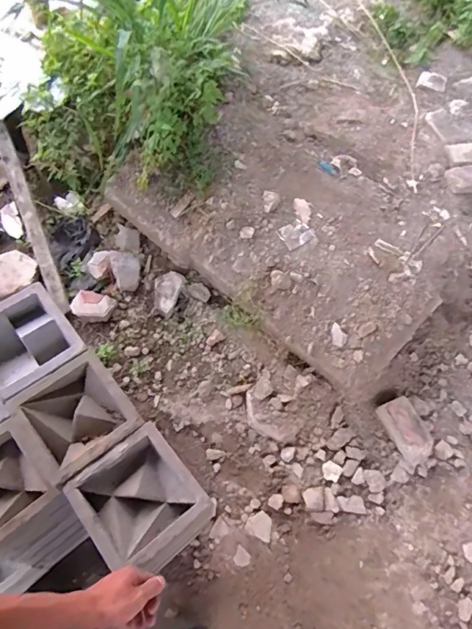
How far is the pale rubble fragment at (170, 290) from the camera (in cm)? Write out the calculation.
Opposite edges: (176, 272), (158, 311)
Actual size ~ 16.8 cm
Size in pixels = sqrt((176 - 158)**2 + (311 - 272)**2) = 43 px
Focal length ~ 440 px
Depth = focal length * actual size / size in pixels = 440 * 16.8 / 43 = 171.9 cm
